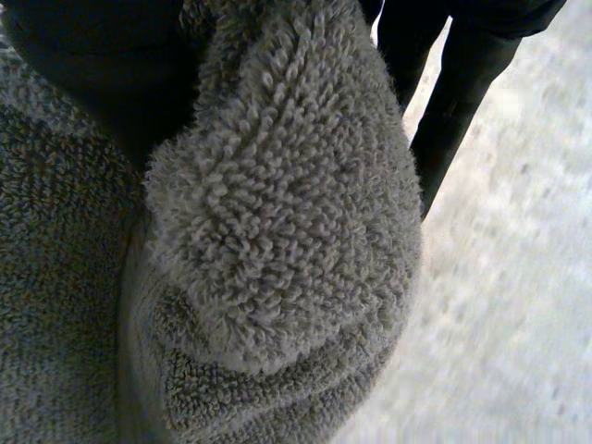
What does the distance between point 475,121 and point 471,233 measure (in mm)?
208

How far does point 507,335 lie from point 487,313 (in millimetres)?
38

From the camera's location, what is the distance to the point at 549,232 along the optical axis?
1.849ft

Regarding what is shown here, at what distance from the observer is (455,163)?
58.8 centimetres

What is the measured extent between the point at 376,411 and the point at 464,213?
1.032ft

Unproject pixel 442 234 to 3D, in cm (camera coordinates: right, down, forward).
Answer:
(22.3, 2.3, 54.1)

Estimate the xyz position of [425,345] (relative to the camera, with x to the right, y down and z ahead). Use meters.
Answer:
(0.176, 0.168, 0.482)

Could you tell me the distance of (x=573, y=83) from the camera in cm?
68.2

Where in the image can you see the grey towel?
(260, 232)

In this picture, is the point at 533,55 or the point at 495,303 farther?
the point at 533,55

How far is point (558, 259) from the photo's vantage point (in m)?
0.549

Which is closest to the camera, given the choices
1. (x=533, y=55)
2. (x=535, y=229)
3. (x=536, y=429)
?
(x=536, y=429)

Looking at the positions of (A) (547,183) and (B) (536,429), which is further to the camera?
(A) (547,183)

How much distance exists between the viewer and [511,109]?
641 millimetres

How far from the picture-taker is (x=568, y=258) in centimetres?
55.1

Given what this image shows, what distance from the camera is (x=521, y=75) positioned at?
26.47 inches

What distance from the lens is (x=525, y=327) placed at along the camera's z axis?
50.5cm

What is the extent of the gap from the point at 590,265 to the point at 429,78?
0.398m
